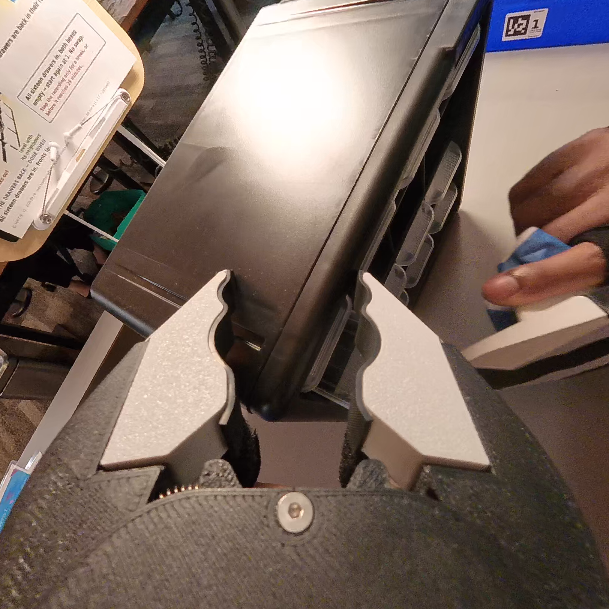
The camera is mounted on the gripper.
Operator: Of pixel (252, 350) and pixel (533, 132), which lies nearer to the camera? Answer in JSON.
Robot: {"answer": "pixel (252, 350)"}
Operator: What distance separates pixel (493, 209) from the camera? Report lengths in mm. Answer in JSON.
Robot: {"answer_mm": 336}
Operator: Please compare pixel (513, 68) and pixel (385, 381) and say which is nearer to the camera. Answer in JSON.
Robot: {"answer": "pixel (385, 381)"}
